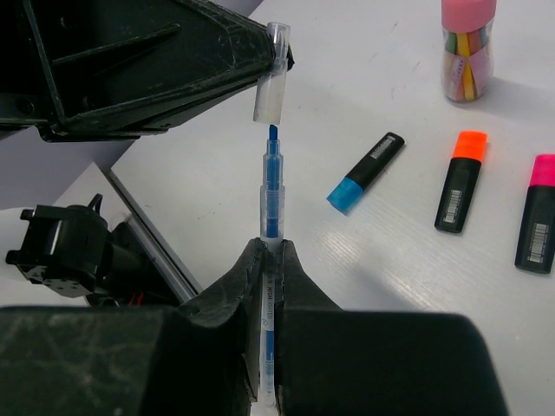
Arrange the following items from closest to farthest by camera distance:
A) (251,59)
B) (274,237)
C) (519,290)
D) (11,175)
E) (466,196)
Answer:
(251,59)
(274,237)
(519,290)
(466,196)
(11,175)

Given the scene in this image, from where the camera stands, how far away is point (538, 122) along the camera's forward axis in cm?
32.5

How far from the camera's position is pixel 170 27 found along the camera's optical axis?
0.118m

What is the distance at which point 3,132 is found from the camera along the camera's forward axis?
0.179 meters

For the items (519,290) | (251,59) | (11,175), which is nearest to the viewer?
(251,59)

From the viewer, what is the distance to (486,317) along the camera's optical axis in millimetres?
274

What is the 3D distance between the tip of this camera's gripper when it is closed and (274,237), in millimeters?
14

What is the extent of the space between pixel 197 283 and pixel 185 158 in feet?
0.695

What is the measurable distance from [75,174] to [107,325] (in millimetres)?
704

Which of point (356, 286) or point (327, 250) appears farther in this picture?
point (327, 250)

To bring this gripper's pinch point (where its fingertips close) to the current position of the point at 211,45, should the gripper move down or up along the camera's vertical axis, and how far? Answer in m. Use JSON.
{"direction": "up", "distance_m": 0.074}

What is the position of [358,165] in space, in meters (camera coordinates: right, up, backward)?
(0.080, 0.043, -0.374)

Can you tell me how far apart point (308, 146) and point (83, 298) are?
0.383 m

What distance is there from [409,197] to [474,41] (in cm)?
15.2

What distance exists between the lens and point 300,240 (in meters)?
0.380

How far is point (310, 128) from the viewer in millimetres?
446

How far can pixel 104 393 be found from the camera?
0.095 ft

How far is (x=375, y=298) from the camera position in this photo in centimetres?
31.8

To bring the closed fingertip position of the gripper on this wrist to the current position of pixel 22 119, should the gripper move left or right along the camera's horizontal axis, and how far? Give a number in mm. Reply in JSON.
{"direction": "left", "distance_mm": 89}

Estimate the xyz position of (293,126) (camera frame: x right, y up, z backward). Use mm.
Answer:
(11, 108, -462)

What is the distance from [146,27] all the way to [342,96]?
358mm

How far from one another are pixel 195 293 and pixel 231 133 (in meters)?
0.238

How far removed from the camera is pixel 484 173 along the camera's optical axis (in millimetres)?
325

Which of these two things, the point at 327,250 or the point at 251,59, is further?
the point at 327,250

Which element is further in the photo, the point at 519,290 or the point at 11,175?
the point at 11,175

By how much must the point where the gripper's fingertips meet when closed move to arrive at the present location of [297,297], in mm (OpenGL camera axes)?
(9, -4, 65)

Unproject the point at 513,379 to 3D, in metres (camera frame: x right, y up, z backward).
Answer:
(0.170, -0.129, -0.250)
